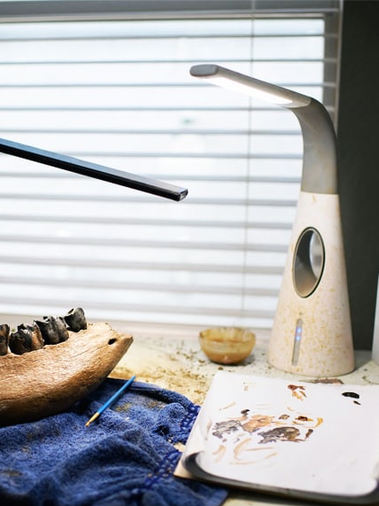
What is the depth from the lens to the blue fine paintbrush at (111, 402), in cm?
123.4
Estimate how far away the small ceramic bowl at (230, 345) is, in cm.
145.7
